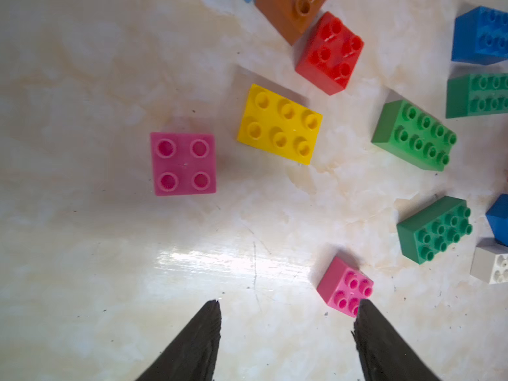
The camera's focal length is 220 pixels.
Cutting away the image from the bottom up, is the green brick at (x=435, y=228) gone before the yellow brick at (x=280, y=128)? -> yes
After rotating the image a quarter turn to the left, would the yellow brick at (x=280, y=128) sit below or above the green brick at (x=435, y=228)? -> below
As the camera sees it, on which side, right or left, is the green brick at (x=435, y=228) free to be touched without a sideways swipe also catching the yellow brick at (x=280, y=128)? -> right
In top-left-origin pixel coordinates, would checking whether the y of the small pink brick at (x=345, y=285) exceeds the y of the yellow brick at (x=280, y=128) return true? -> yes
